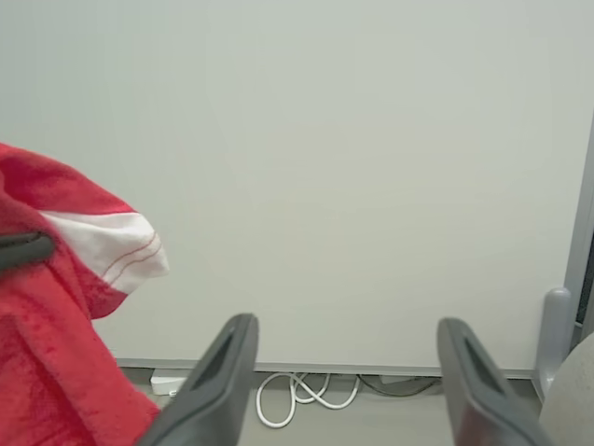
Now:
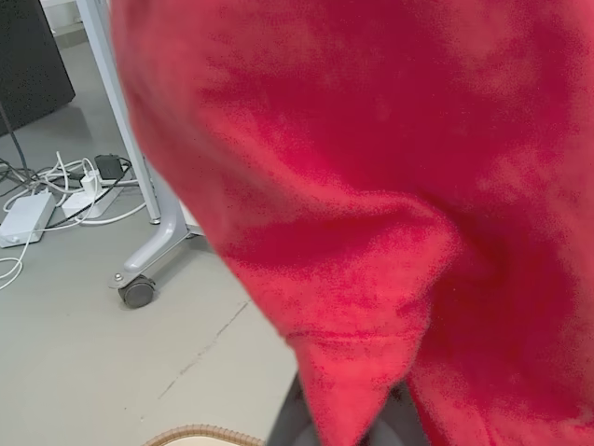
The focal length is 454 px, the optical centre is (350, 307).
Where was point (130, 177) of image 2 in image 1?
hidden
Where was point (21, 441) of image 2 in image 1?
out of view
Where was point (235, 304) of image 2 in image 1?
hidden
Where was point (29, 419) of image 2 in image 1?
out of view
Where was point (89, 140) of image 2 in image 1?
out of view
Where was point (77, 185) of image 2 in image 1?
out of view
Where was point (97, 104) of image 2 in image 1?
out of view
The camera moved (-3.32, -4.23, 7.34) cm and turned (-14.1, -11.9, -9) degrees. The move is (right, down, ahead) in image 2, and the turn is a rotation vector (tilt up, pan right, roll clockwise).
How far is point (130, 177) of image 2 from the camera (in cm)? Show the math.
Same point in image 1: hidden, so can't triangulate
Depth by eye ≈ 124.9 cm
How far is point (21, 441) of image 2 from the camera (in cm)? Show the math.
Same point in image 1: out of view, so can't triangulate
Depth by eye ≈ 64.9 cm
